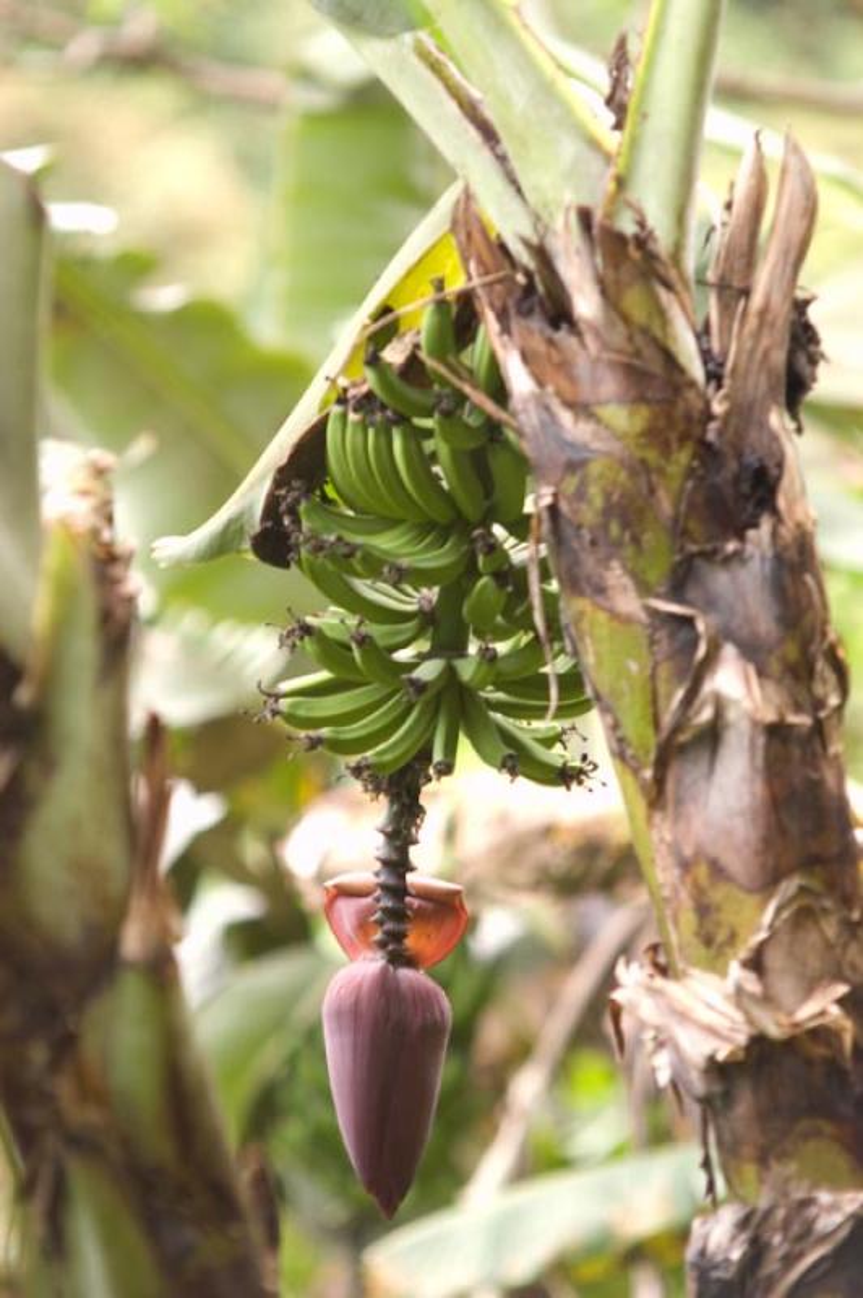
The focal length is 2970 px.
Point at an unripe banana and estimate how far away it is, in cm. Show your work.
Location: (372, 628)
Endpoints: (305, 620), (425, 635)
Apparent size = sqrt((425 - 305)^2 + (635 - 620)^2) = 121 px
Real size ≈ 14.0 cm
Depth = focal length * real size / apparent size = 2970 * 14.0 / 121 = 343.6 cm
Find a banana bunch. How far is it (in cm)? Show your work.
Location: (430, 576)
Endpoints: (435, 284), (445, 771)
Apparent size = sqrt((445 - 435)^2 + (771 - 284)^2) = 487 px
Real size ≈ 55.0 cm
Depth = focal length * real size / apparent size = 2970 * 55.0 / 487 = 335.4 cm
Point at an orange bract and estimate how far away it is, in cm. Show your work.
Location: (422, 909)
Endpoints: (325, 909), (466, 924)
Apparent size = sqrt((466 - 325)^2 + (924 - 909)^2) = 142 px
Real size ≈ 16.3 cm
Depth = focal length * real size / apparent size = 2970 * 16.3 / 142 = 340.9 cm
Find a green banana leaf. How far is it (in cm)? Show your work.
Location: (315, 396)
Endpoints: (188, 562), (458, 189)
Apparent size = sqrt((458 - 188)^2 + (562 - 189)^2) = 460 px
Real size ≈ 51.8 cm
Depth = focal length * real size / apparent size = 2970 * 51.8 / 460 = 334.4 cm
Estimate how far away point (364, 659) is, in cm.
337.9
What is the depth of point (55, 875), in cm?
446.6
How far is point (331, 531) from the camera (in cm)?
335.8
